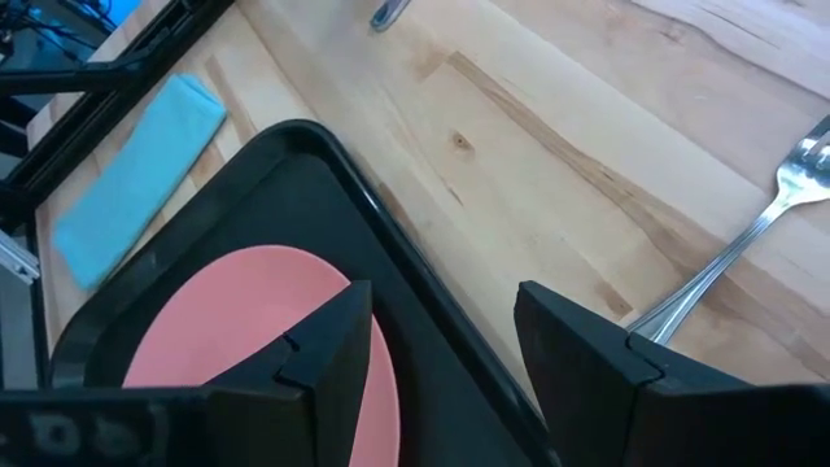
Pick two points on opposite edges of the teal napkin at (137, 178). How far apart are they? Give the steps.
Actual size: about 23.6 cm
Edge pixels: (69, 267), (207, 90)
Size in the image = sqrt((207 - 69)^2 + (267 - 90)^2) = 224 px
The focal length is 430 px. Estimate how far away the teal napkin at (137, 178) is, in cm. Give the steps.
Depth = focal length * actual size / size in the image = 430 * 23.6 / 224 = 45.3 cm
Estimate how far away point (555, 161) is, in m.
0.267
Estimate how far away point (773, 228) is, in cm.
20.8
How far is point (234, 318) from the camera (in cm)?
32.9
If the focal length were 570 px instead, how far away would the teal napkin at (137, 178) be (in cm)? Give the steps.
Depth = focal length * actual size / size in the image = 570 * 23.6 / 224 = 60.1 cm
